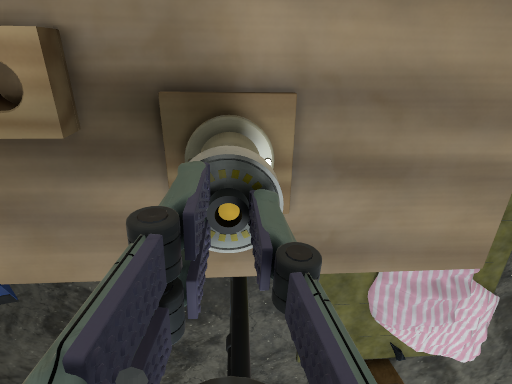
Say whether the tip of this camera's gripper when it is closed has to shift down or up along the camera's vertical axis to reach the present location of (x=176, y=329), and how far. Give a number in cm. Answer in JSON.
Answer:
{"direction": "down", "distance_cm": 3.1}

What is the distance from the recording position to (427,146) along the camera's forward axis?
231 mm

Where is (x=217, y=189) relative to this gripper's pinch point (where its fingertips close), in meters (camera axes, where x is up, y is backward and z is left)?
(0.015, -0.016, 0.007)

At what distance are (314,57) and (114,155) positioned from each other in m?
0.152

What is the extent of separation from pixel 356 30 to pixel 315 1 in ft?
0.104

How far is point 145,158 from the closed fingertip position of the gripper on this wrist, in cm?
11.8

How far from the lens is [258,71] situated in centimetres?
20.2

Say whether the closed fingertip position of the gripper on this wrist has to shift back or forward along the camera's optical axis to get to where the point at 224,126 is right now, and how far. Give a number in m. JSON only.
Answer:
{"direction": "forward", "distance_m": 0.071}

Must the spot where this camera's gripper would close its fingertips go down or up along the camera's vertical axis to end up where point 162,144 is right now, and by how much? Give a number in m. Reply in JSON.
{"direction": "up", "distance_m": 0.048}

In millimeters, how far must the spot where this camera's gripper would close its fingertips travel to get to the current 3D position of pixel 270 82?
116

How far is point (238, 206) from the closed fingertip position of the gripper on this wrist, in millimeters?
13

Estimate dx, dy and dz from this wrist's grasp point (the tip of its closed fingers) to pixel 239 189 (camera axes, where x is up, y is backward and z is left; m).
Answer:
(0.015, -0.017, -0.003)

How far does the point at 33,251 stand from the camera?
0.806ft

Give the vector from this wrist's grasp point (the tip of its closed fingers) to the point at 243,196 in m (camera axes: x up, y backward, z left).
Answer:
(0.012, -0.015, -0.005)

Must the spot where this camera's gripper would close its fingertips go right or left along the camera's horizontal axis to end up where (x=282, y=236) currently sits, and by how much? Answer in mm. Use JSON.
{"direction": "right", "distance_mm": 21}

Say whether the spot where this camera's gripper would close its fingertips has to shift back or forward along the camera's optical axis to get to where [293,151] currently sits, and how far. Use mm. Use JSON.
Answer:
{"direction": "forward", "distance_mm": 94}

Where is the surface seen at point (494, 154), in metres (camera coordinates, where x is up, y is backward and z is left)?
(0.029, -0.237, -0.183)

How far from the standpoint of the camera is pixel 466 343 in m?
1.456

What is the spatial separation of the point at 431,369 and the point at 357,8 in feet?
6.354

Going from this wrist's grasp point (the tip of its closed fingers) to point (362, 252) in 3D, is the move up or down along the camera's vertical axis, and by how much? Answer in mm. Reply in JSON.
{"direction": "down", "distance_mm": 38}
